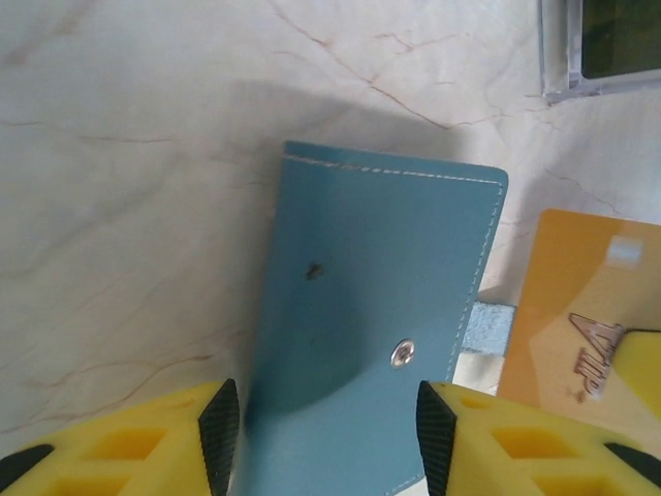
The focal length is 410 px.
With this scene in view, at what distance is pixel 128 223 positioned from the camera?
0.077 metres

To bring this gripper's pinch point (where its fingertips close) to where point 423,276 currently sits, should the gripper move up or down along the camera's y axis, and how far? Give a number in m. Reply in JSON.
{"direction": "up", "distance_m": 0.028}

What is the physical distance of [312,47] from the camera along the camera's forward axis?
86mm

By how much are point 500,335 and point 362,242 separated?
9.7 cm

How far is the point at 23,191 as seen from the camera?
0.219ft

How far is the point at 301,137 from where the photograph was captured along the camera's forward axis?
91 mm

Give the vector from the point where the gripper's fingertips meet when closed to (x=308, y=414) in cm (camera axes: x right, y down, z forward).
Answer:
(-0.5, 0.4, 0.3)

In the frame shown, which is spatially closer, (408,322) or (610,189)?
(408,322)

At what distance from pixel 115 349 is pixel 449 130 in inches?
4.00

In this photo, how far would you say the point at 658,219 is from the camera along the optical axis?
0.228m

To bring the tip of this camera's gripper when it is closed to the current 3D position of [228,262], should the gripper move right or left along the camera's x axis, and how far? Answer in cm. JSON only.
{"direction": "left", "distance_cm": 2.2}

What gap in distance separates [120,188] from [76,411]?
0.158 ft

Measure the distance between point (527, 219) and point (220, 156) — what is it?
4.75 inches

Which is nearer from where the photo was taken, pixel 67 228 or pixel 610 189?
pixel 67 228

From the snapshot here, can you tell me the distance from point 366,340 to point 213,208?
4.7cm

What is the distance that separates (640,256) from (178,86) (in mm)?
142

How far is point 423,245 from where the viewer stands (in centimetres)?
9.8

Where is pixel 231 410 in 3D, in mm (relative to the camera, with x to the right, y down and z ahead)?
(-20, 35, 88)

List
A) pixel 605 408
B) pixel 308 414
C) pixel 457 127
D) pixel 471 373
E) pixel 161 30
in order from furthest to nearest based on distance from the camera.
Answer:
1. pixel 471 373
2. pixel 605 408
3. pixel 457 127
4. pixel 308 414
5. pixel 161 30

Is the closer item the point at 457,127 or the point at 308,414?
the point at 308,414

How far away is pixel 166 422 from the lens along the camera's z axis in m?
0.070

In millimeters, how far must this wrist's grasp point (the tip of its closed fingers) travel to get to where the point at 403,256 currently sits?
38

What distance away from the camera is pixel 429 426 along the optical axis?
8.4cm

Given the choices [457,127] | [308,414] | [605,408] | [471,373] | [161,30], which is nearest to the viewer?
[161,30]

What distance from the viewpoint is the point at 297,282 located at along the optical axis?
0.081 m

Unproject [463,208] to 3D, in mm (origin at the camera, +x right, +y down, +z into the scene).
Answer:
(35, -10, 103)

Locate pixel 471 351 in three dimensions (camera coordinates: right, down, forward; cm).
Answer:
(5.6, 3.9, 15.4)
